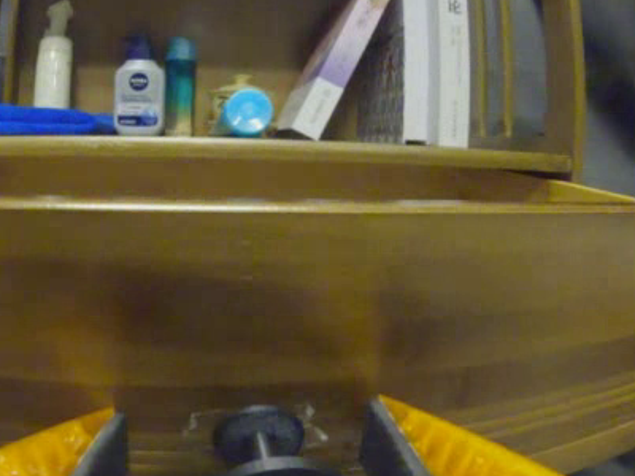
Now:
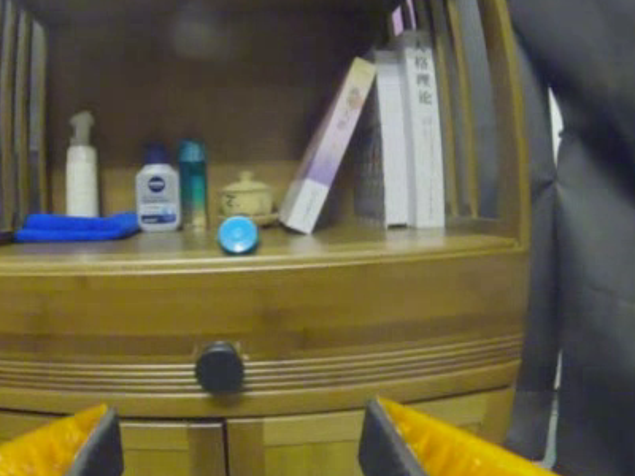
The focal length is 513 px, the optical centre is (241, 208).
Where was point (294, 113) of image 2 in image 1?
[298, 22]
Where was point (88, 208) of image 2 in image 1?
[57, 100]
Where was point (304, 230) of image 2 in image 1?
[310, 136]
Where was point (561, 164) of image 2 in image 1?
hidden
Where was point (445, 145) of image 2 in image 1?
[473, 58]
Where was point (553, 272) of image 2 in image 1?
hidden
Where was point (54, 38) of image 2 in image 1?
out of view
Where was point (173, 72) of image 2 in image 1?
out of view
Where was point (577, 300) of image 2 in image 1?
hidden
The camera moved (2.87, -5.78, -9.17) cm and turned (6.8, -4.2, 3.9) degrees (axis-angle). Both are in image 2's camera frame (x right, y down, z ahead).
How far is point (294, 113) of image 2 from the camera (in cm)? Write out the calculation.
Same point in image 1: (298, 22)
Lens distortion: too large to triangulate
Estimated depth ~ 77.6 cm
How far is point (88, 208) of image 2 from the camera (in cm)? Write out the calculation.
Same point in image 1: (57, 100)
Lens distortion: too large to triangulate
Estimated depth ~ 72.0 cm
